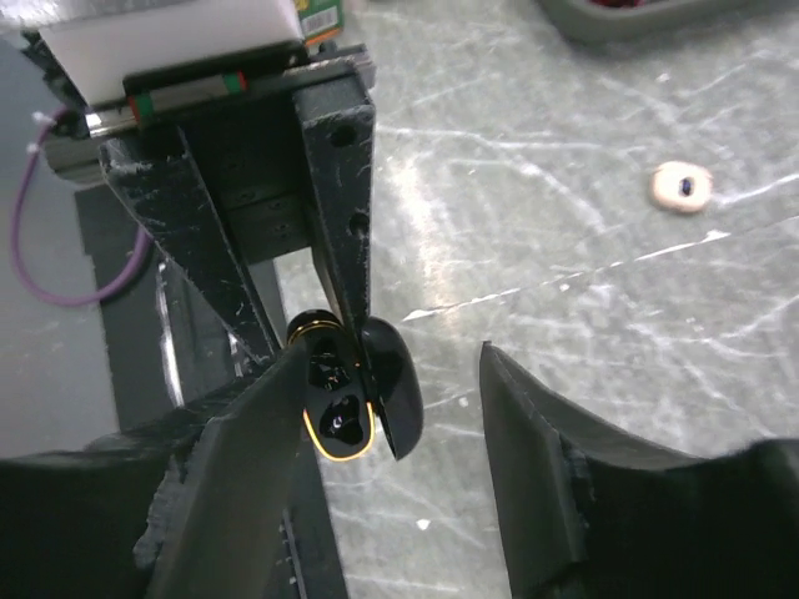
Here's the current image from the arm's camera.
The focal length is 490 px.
Input: So how far away from us is the rounded cream plastic earbud @ (681, 184) in this picture?
Output: 0.460 m.
Input: Would a ruler show the rounded cream plastic earbud @ (681, 184) as wider than 0.08 m? Yes or no?
Output: No.
